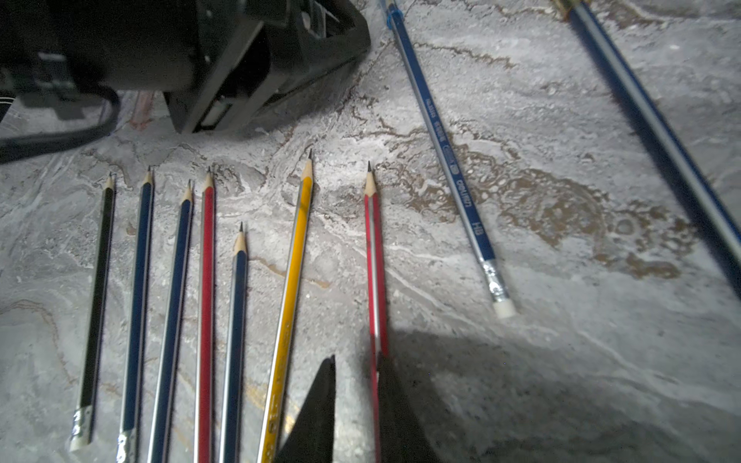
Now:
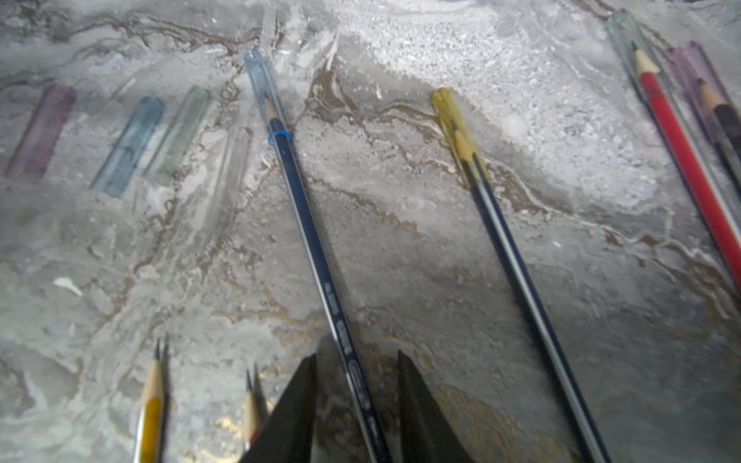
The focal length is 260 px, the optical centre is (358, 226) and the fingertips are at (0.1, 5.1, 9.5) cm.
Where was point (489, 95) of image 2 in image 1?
out of view
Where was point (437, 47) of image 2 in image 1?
out of view
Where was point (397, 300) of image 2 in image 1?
[488, 113]
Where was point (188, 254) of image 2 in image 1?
[330, 105]
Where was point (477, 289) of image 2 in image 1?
[571, 96]
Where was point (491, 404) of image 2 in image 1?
[579, 181]
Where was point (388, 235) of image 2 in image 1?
[481, 70]
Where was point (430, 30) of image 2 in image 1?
out of view
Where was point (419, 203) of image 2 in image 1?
[513, 42]
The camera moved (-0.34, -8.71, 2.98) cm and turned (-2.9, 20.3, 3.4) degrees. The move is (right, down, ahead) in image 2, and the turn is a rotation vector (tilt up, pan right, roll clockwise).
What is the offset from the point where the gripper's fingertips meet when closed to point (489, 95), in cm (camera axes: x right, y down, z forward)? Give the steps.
In image 1: out of view, so can't triangulate
Estimated depth ≈ 12.6 cm
Right of the camera ≈ 6.4 cm
Down from the camera ≈ -6.0 cm
From the fingertips = (right, down, depth) - fingertips = (6.4, -6.0, 12.6) - (0.1, 5.1, 9.5) = (6.3, -11.1, 3.1) cm
If I closed now, would that point be between the fingertips? no
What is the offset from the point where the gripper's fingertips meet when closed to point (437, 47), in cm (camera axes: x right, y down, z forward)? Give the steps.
In image 1: out of view, so can't triangulate
Estimated depth ≈ 13.4 cm
Right of the camera ≈ 4.1 cm
Down from the camera ≈ -8.6 cm
From the fingertips = (right, down, depth) - fingertips = (4.1, -8.6, 13.4) - (0.1, 5.1, 9.5) = (4.0, -13.7, 3.9) cm
If I closed now, would that point be between the fingertips? no
